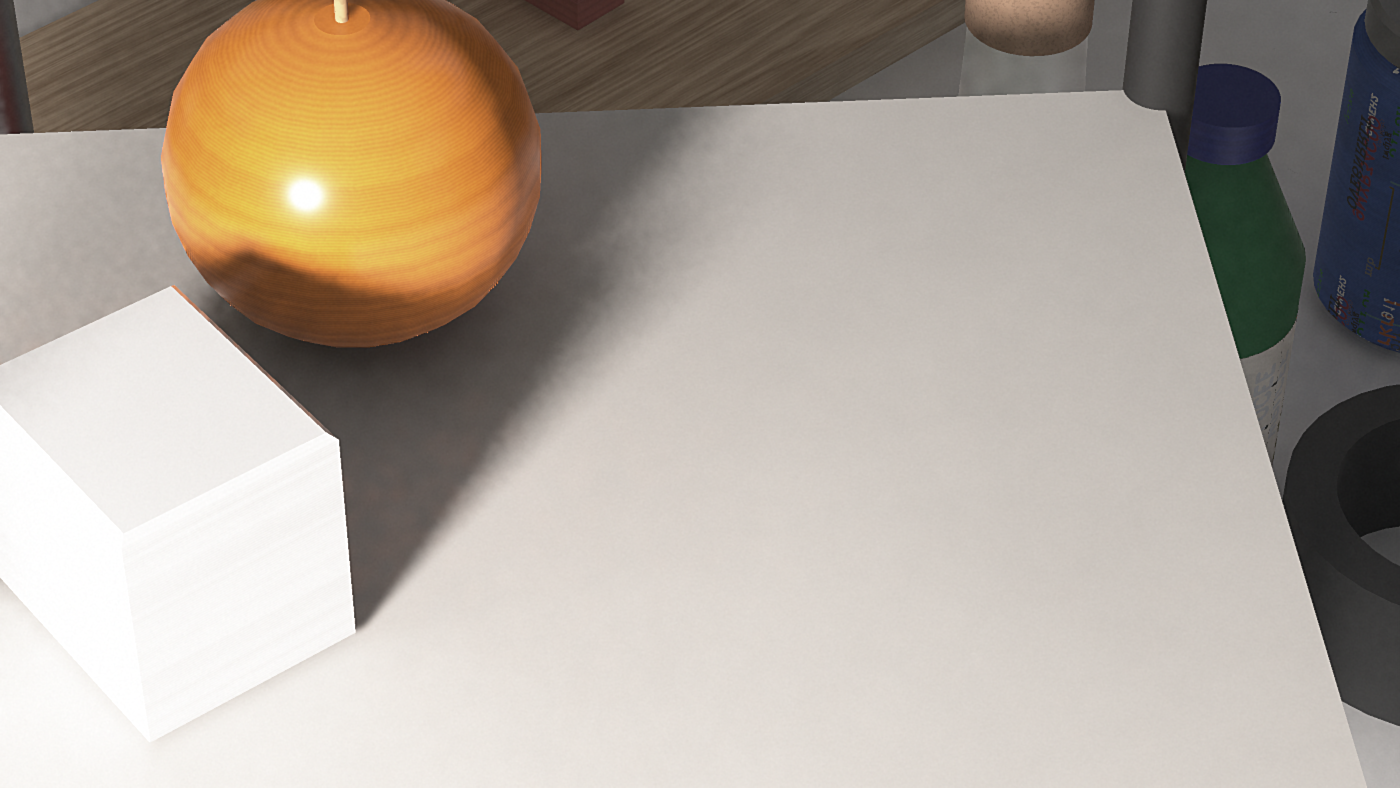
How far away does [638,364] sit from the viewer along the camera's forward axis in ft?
2.10

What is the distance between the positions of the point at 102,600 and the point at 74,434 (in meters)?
0.03

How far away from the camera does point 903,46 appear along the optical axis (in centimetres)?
125.3

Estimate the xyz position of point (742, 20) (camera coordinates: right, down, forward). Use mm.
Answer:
(16, -139, 1245)

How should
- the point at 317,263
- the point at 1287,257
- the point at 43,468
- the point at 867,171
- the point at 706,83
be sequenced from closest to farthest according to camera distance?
the point at 43,468 → the point at 317,263 → the point at 867,171 → the point at 1287,257 → the point at 706,83

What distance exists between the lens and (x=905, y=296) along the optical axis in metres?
0.65

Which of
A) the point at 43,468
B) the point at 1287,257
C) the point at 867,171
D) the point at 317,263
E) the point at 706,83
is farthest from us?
the point at 706,83

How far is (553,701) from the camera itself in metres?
0.57

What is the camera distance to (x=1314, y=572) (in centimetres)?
99.6

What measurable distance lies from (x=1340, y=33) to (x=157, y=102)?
44.4 cm

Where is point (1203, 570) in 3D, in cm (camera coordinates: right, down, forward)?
(9.0, 3.1, 59.8)

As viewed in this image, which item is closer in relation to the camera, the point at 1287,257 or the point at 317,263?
the point at 317,263

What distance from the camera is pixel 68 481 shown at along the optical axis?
21.39 inches

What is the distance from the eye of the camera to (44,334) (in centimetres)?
64.4

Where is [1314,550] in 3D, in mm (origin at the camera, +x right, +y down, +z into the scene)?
(182, 46, 993)

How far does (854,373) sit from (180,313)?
13.4 cm

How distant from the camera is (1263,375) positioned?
973 millimetres

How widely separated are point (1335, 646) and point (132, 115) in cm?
47.3

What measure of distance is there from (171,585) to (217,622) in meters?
0.01

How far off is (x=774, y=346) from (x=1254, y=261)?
1.107 feet

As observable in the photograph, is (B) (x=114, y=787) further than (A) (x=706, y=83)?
No

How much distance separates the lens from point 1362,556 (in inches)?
38.97
